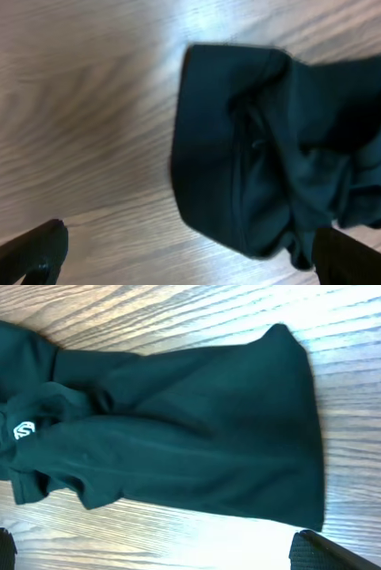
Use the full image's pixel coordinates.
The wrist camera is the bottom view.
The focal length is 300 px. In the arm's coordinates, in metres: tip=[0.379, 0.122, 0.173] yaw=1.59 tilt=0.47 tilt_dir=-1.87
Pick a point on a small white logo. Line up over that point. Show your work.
Small white logo: pixel (24, 430)
Spot straight below the gripper: (242, 427)
Offset right in the picture ≈ -0.191 m
Offset up in the picture ≈ -0.014 m
Picture right, in the arm's axes = (cos(yaw), sin(yaw)) = (cos(1.59), sin(1.59)) = (-0.019, 1.000)
Picture up, in the arm's axes = (-sin(yaw), cos(yaw)) = (-1.000, -0.019)
Move = offset right × picture right + offset up × picture up = -0.191 × (-0.019, 1.000) + (-0.014) × (-1.000, -0.019) = (0.018, -0.191) m
Target = tip + move = (0.379, 0.122) + (0.018, -0.191) = (0.397, -0.069) m
Distance to move = √(0.018² + (-0.191)²) = 0.192 m
Already lined up (within 0.02 m)? 0.192 ≥ 0.02, so no
